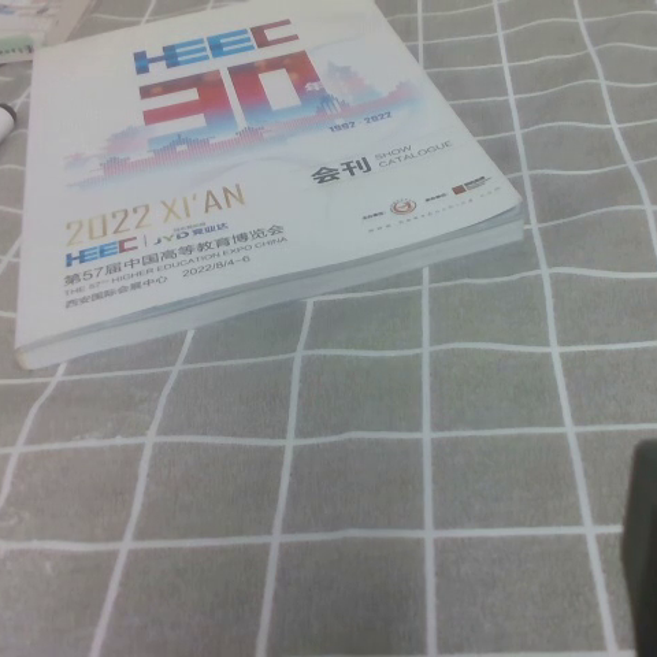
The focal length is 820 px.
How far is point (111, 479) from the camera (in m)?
0.272
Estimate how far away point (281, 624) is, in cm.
22.4
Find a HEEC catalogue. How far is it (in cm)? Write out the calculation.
Position in the image: (252, 164)
Endpoints: (23, 213), (448, 102)
Apparent size = sqrt((448 - 23)**2 + (213 - 102)**2) = 439 px
Physical size ~ 20.2 cm
Distance from the camera = focal length * physical size / apparent size = 820 * 20.2 / 439 = 37.7 cm
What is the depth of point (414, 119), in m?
0.386
